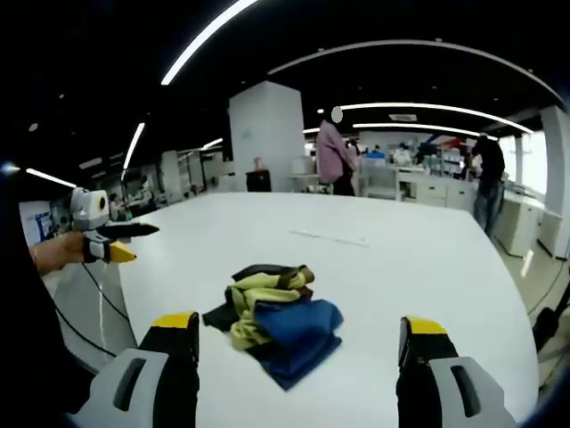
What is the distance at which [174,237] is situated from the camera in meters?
0.702

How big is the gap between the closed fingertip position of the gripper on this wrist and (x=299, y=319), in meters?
0.121

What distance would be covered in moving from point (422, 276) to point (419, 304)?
0.093m

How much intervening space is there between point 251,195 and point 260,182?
1440 mm

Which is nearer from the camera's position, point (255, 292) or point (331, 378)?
point (331, 378)

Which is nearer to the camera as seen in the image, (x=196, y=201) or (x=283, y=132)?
(x=196, y=201)

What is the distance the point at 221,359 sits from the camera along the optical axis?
209mm

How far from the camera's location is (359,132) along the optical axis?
551.5 centimetres

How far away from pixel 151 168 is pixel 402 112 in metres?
7.603

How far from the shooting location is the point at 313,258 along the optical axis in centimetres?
47.2

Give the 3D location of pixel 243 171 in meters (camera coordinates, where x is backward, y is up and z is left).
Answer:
(-3.143, 1.031, 0.922)

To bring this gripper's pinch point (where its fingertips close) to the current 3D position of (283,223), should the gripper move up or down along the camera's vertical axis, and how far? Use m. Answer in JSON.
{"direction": "up", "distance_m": 0.082}

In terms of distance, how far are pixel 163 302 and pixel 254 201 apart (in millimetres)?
943

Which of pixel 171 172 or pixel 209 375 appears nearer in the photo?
pixel 209 375

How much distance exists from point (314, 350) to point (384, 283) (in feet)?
0.694

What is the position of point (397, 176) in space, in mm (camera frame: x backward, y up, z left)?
(-1902, 624, -1177)

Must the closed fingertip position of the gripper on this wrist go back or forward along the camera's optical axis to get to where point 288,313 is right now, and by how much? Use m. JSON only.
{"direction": "forward", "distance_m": 0.109}

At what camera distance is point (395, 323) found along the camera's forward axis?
0.801 feet

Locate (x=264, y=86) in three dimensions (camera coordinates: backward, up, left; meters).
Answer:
(-2.422, 2.370, 0.523)

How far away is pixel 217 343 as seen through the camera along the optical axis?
0.777 ft

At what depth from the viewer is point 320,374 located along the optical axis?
7.29 inches

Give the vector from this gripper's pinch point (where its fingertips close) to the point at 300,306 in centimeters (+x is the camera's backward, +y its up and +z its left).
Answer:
(-12.9, -5.4, 0.4)

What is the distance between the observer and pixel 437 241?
0.472 metres

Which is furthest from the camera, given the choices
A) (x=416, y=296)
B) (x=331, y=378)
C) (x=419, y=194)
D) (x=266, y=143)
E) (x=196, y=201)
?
(x=266, y=143)

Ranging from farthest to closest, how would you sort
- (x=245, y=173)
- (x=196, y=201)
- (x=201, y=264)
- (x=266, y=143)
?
(x=245, y=173) → (x=266, y=143) → (x=196, y=201) → (x=201, y=264)

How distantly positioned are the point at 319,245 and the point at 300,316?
1.038ft

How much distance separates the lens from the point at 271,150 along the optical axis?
281.8 cm
